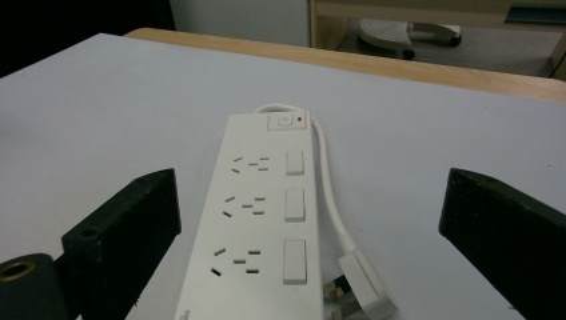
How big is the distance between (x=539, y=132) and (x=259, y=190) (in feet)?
0.917

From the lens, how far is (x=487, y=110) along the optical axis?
0.314 m

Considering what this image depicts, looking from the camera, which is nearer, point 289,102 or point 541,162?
point 541,162

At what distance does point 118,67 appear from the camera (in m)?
0.477

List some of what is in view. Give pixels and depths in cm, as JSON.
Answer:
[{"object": "plug", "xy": [357, 283], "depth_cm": 16.2}, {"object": "white plastic three-socket power strip", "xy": [258, 214], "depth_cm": 21.2}]

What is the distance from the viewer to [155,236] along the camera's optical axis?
3.07 inches

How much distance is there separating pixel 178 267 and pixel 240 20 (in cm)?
159.5

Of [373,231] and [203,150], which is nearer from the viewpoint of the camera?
[373,231]

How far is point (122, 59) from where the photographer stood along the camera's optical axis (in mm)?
499

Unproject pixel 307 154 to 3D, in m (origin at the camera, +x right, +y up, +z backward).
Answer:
(0.022, 0.005, -0.253)

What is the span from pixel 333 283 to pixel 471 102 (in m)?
0.276

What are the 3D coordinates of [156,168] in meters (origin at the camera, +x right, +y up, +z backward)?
(-0.127, -0.009, -0.292)

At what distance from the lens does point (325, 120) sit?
32.5 cm

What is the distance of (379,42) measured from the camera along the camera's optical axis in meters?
1.738

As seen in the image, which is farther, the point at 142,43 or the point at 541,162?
the point at 142,43

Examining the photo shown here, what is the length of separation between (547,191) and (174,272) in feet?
0.981

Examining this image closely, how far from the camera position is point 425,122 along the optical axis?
30.9cm

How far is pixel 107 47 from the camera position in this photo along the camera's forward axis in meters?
0.547
